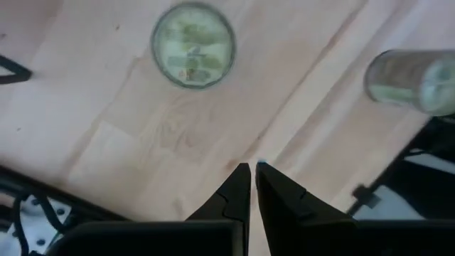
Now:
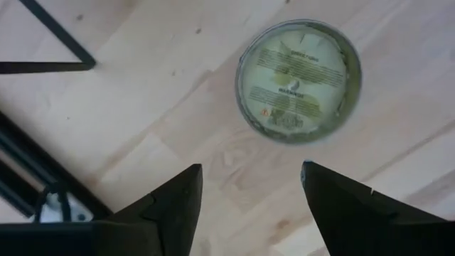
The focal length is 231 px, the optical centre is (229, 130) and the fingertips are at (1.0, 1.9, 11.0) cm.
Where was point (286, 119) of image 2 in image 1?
[199, 74]
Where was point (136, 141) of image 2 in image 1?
[91, 132]
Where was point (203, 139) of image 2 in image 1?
[148, 114]
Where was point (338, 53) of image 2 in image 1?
[218, 20]
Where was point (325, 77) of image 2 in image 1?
[215, 38]
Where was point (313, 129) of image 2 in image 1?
[219, 77]
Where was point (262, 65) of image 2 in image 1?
[170, 40]
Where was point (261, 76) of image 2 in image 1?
[171, 48]
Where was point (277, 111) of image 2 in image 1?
[190, 70]
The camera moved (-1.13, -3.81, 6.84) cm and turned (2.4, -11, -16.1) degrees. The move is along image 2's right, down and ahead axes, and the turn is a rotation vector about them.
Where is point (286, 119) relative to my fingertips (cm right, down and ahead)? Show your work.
Same point in image 1: (199, 74)
Lens distortion: small
With the camera's turn undone = (199, 74) rotated by (-2.4, 11, 16.1) degrees = (258, 84)
Shift in y = 84 - 119 = -35 px
Pixels from centre = 84 - 130 = -46 px
Depth = (focal length * move down - pixels from centre * move ahead) / shift = (231 * (-3.81) - (-46) * 6.84) / (-35) = (-880.11 - (-314.64)) / (-35) = -565.47 / (-35) = 16.2 cm
Right of the camera = (x - centre x) * depth / focal length = (286 - 229) * 16.2 / 231 = 4.0 cm
Down from the camera = (y - centre y) * depth / focal length = (119 - 130) * 16.2 / 231 = -0.8 cm
From the fingertips = (right, down, depth) - fingertips = (4.0, -0.8, 16.2) - (1.0, 1.9, 11.0) = (3.0, -2.7, 5.2) cm
Between the fingers? no
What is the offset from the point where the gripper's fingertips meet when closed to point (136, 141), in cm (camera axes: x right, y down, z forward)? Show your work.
Same point in image 1: (91, 132)
Lens distortion: small
With the camera's turn undone = (91, 132) rotated by (-2.4, 11, 16.1) degrees = (148, 112)
Shift in y = 112 - 141 = -29 px
Pixels from centre = 112 - 130 = -18 px
Depth = (focal length * move down - pixels from centre * move ahead) / shift = (231 * (-3.81) - (-18) * 6.84) / (-29) = (-880.11 - (-123.12)) / (-29) = -756.99 / (-29) = 26.1 cm
Right of the camera = (x - centre x) * depth / focal length = (136 - 229) * 26.1 / 231 = -10.5 cm
Down from the camera = (y - centre y) * depth / focal length = (141 - 130) * 26.1 / 231 = 1.2 cm
From the fingertips = (right, down, depth) - fingertips = (-10.5, 1.2, 26.1) - (1.0, 1.9, 11.0) = (-11.5, -0.7, 15.1) cm
Between the fingers? no
